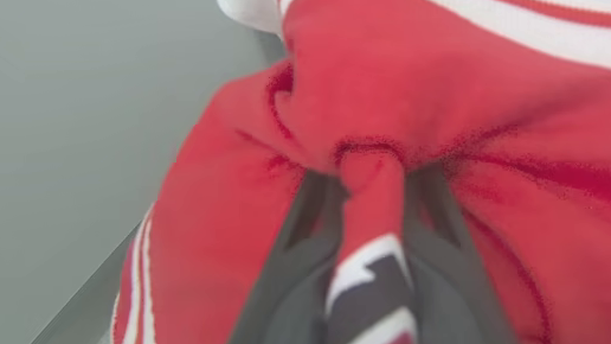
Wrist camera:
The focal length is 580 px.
<question>So how far is the spot at pixel (187, 14) from the spot at pixel (169, 33)? (in cm) Digits only.</question>
<answer>3.1</answer>
<question>What's the distance between the spot at pixel (17, 13) and the spot at pixel (64, 32)? (in cm) Digits only.</question>
<answer>4.6</answer>
<question>I want to know how far the spot at pixel (169, 33) is from the camera. (in cm) Digits only.</question>
<answer>62.6</answer>
<question>What is the distance between the camera and the spot at pixel (17, 13)? (in cm) Digits only.</question>
<answer>49.5</answer>
<question>Depth check: which is nearer the camera, the spot at pixel (64, 32) or the spot at pixel (187, 14)?</question>
<answer>spot at pixel (64, 32)</answer>
